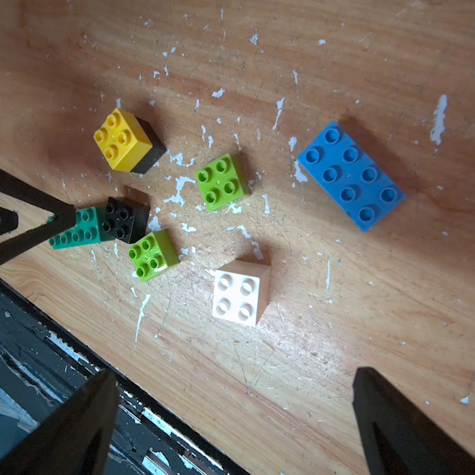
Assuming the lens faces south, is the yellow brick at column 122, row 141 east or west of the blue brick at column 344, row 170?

east

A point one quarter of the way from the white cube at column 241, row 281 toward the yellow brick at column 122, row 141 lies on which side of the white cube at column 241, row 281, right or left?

left

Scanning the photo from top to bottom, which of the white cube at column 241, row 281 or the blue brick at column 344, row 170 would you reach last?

the white cube

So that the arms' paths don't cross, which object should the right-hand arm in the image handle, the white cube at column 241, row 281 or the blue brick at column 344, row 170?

the blue brick

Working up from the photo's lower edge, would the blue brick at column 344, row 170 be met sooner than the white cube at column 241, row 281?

no

